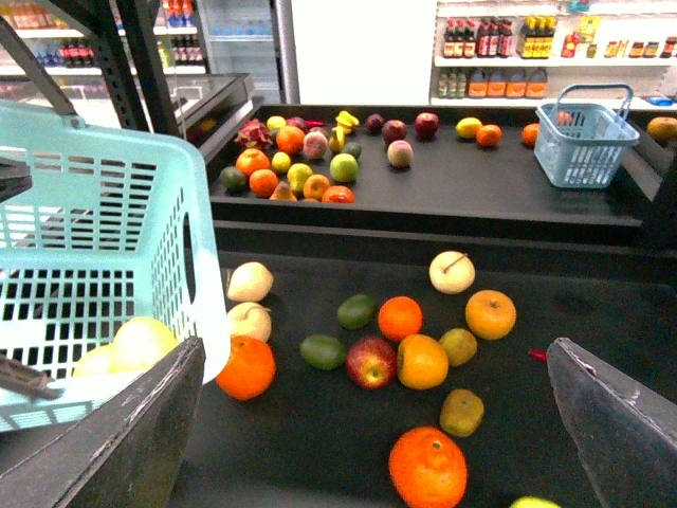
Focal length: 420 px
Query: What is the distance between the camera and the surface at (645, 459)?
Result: 2.9 inches
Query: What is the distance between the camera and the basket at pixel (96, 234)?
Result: 20.9 inches
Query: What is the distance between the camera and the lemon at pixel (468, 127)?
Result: 67.7 inches
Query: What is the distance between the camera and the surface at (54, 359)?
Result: 19.2 inches
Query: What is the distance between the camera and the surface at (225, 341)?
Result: 14.0 inches
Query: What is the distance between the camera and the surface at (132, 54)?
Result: 30.7 inches
